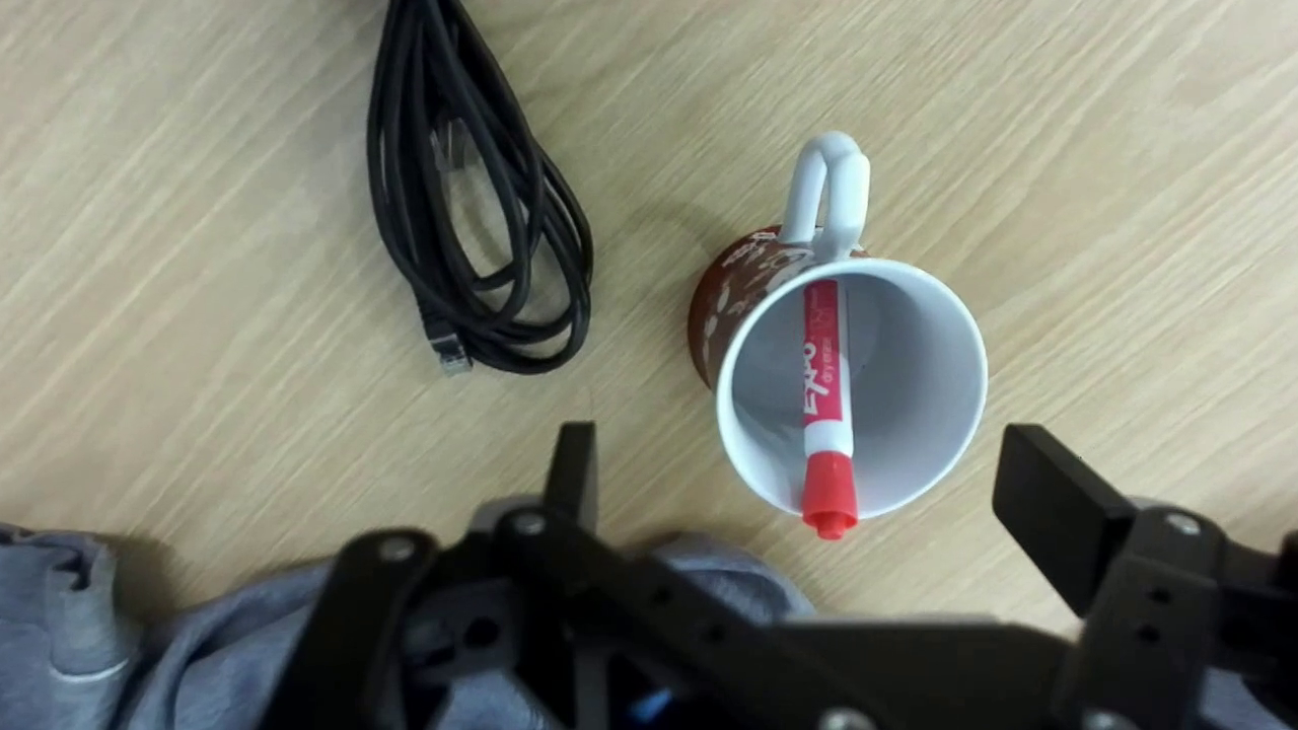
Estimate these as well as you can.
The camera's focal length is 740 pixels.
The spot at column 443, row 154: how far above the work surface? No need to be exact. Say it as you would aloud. three centimetres
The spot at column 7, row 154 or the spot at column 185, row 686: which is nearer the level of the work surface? the spot at column 7, row 154
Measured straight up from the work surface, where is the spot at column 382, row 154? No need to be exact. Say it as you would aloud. four centimetres
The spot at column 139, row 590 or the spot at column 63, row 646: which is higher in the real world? the spot at column 63, row 646
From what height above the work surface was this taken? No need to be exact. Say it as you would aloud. thirty-one centimetres
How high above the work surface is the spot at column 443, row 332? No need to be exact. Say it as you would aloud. two centimetres
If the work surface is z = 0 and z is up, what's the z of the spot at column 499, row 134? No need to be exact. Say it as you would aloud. five centimetres
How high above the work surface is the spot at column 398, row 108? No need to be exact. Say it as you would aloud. four centimetres
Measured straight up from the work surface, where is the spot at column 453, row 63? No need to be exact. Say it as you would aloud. six centimetres
